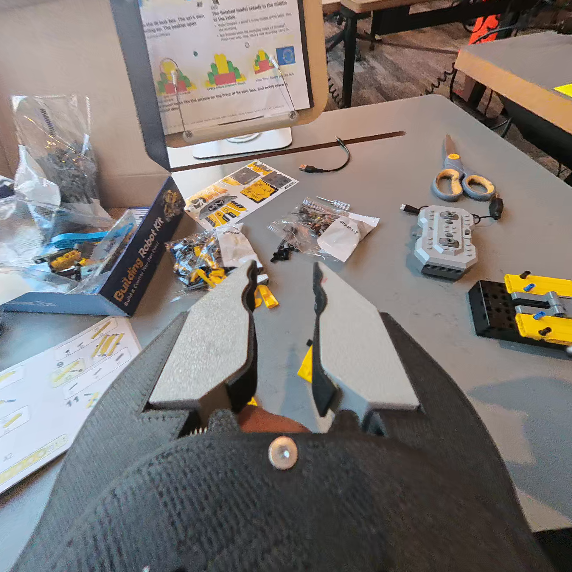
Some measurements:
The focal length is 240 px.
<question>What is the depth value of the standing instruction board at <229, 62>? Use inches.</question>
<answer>approximately 16.0 in</answer>
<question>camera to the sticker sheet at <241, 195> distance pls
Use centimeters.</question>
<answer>approximately 43.7 cm</answer>
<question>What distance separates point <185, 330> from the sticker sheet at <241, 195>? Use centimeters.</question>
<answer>approximately 39.8 cm</answer>
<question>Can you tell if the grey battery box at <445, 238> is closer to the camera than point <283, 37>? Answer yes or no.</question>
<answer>yes</answer>
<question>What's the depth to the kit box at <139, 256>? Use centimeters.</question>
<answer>approximately 31.7 cm</answer>
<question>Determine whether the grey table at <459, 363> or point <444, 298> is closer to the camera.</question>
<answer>the grey table at <459, 363></answer>
